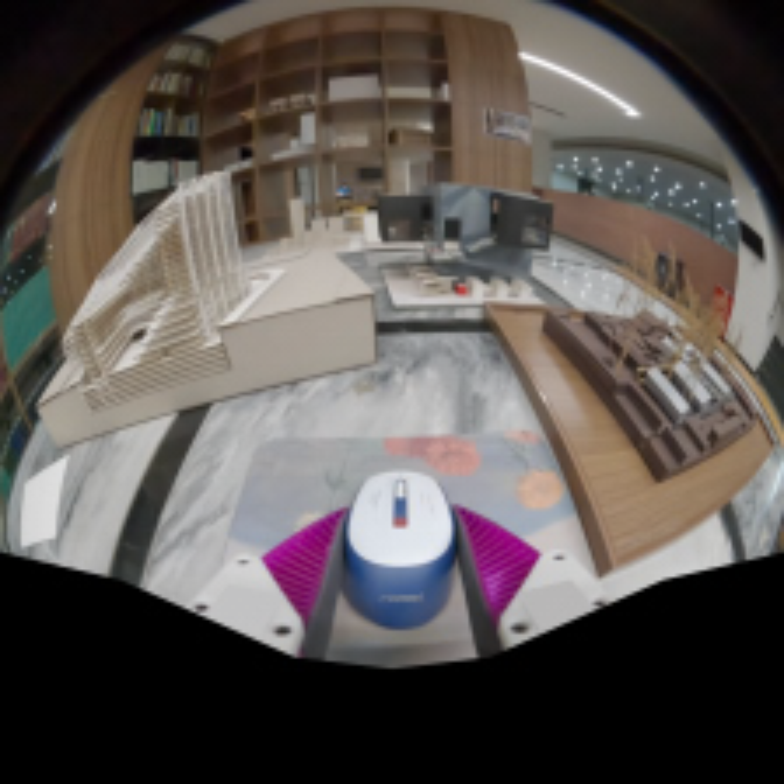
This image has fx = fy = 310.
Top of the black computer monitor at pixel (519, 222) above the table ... 20 cm
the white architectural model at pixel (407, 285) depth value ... 58 cm
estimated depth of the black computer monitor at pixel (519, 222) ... 42 cm
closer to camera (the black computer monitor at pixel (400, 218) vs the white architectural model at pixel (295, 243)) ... The black computer monitor
